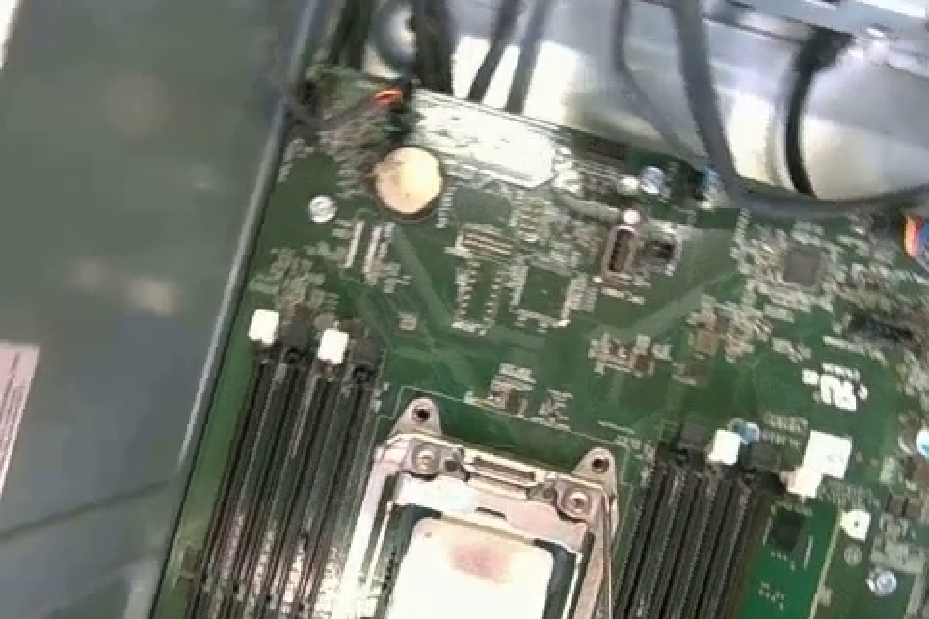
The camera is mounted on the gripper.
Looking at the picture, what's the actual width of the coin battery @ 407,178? 0.8 inches
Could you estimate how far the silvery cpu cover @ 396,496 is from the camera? 8.8 inches
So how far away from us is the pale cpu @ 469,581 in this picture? 8.8 inches
